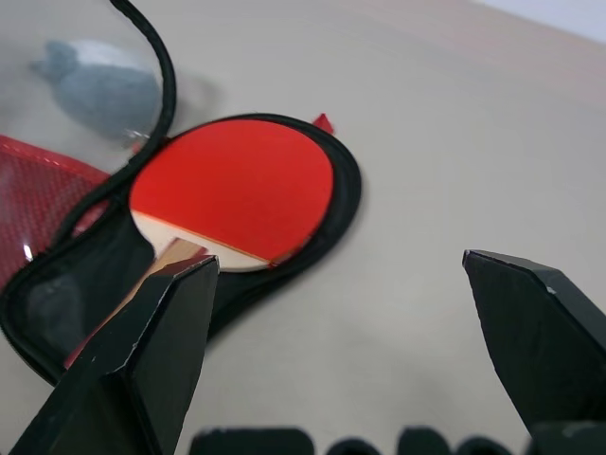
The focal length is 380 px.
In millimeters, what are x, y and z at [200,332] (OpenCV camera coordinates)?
(-23, 25, 88)

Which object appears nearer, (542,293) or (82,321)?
(542,293)

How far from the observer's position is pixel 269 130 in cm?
31.9

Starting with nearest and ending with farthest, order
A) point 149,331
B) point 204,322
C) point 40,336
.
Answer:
point 149,331 < point 204,322 < point 40,336

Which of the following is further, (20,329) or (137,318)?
(20,329)

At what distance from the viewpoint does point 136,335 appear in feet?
0.206

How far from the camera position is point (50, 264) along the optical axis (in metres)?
0.249

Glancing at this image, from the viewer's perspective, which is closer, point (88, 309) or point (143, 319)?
point (143, 319)

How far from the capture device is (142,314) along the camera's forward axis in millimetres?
67

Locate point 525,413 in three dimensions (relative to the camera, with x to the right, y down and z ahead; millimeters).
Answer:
(46, 37, 74)

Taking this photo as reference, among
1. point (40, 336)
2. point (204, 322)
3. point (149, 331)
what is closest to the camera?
point (149, 331)

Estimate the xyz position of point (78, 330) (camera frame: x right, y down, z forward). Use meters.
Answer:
(-0.133, 0.062, 0.224)

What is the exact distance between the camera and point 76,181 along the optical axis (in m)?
0.286

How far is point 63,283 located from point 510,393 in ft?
0.842

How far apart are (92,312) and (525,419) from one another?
234 millimetres

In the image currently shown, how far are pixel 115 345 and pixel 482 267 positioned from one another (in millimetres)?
83

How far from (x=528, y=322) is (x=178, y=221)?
9.11 inches

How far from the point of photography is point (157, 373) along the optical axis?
0.213 feet

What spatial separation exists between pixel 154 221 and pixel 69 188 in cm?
7.9

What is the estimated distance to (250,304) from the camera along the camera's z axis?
23.7 centimetres

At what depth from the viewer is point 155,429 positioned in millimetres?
63

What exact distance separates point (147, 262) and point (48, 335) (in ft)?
0.228

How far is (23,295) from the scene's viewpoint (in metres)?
0.235
